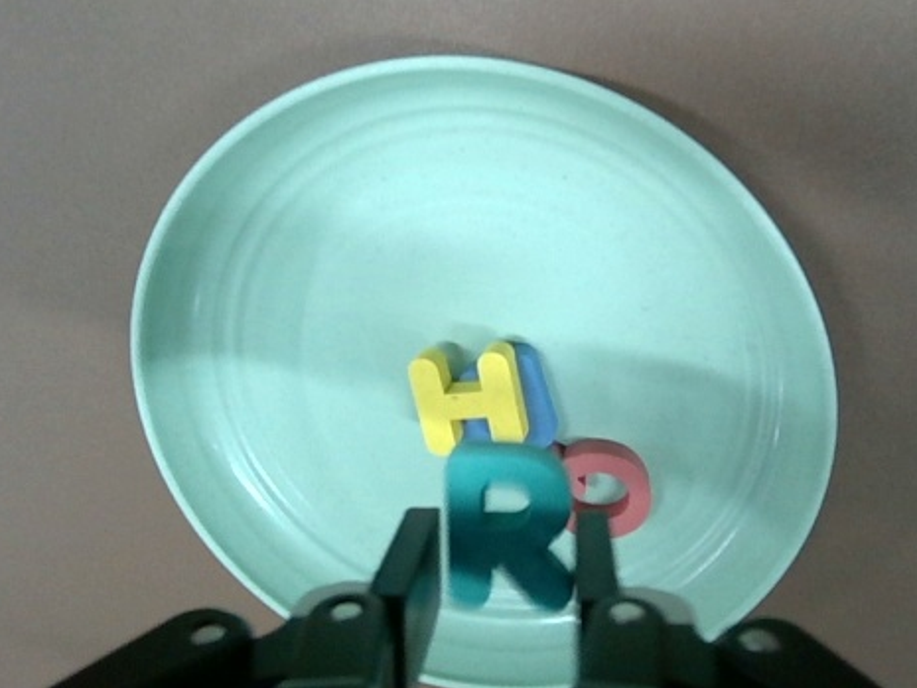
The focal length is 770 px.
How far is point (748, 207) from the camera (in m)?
0.183
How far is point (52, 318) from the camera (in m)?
0.251
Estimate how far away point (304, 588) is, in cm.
25.3
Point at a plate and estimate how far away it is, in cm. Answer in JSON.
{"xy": [409, 243], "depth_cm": 22.0}
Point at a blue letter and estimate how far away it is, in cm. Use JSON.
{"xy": [537, 381], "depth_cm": 22.7}
